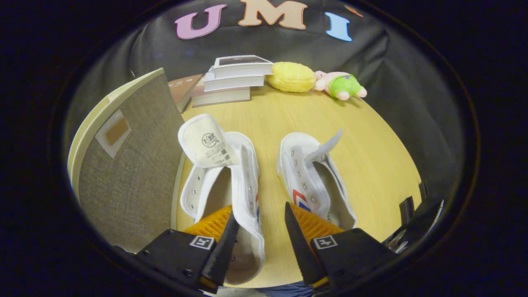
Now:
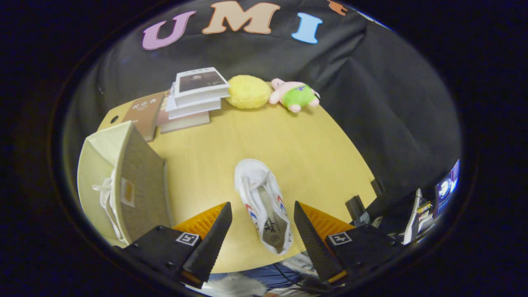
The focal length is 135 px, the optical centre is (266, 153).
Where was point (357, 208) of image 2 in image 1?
[409, 211]
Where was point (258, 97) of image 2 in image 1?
[304, 80]
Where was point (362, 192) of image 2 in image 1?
[411, 193]
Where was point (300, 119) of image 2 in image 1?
[347, 109]
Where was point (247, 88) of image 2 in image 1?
[292, 68]
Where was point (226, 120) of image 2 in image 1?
[268, 100]
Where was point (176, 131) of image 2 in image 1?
[211, 105]
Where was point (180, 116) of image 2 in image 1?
[218, 89]
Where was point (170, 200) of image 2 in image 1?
[182, 177]
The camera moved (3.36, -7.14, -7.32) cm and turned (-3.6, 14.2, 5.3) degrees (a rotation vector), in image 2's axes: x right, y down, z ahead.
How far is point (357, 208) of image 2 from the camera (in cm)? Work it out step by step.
Match in image 1: (409, 211)
Lens distortion: too large to triangulate
Estimated depth ~ 28.9 cm
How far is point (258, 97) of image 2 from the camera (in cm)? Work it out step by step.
Match in image 1: (304, 80)
Lens distortion: too large to triangulate
Estimated depth ~ 41.6 cm
